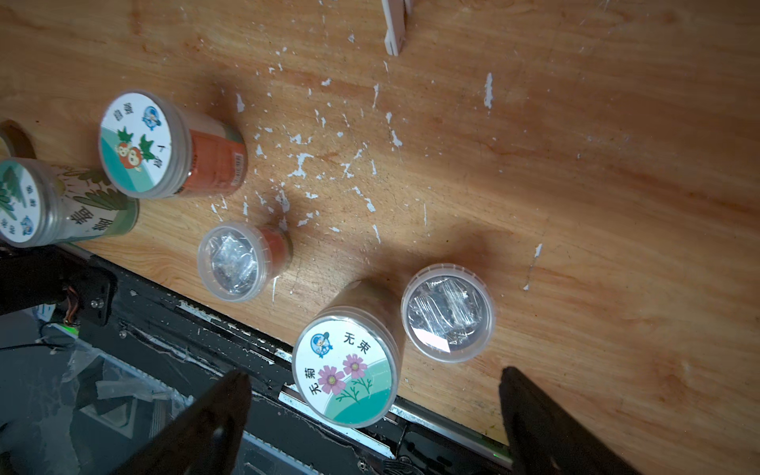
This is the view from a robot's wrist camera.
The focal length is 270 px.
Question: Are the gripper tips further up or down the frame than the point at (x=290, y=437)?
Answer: up

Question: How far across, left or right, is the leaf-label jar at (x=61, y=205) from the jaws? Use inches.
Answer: 12.3 inches left

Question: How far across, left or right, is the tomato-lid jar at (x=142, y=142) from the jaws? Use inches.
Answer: 7.6 inches left

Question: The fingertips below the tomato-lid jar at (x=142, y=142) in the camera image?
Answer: yes

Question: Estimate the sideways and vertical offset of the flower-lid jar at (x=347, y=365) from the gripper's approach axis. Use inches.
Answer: 0.8 inches left, then 3.3 inches down

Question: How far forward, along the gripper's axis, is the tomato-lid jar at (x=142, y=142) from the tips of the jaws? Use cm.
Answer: 16.4 centimetres

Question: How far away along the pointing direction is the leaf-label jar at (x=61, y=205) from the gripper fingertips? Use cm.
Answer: 18.4 centimetres

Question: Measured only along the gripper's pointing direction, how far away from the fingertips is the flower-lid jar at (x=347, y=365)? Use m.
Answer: 0.072 metres

